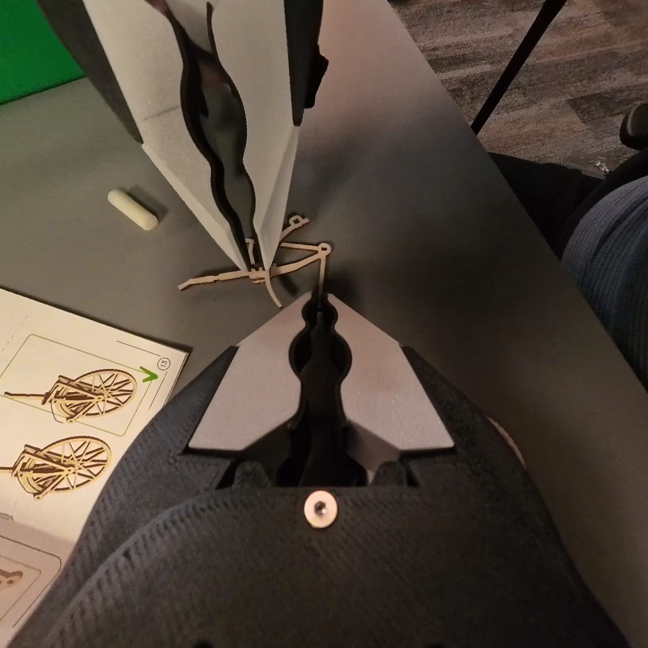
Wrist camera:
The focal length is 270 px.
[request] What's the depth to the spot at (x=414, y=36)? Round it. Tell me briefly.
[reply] Looks like 129cm.
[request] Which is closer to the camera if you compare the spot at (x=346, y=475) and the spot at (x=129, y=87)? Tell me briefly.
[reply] Closer: the spot at (x=129, y=87)
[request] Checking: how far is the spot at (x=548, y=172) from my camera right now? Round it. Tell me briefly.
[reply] Looks like 32cm.
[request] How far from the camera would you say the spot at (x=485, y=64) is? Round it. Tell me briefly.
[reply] About 127cm.
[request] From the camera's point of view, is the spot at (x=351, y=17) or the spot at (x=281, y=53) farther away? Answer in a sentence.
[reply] The spot at (x=351, y=17) is the more distant one.
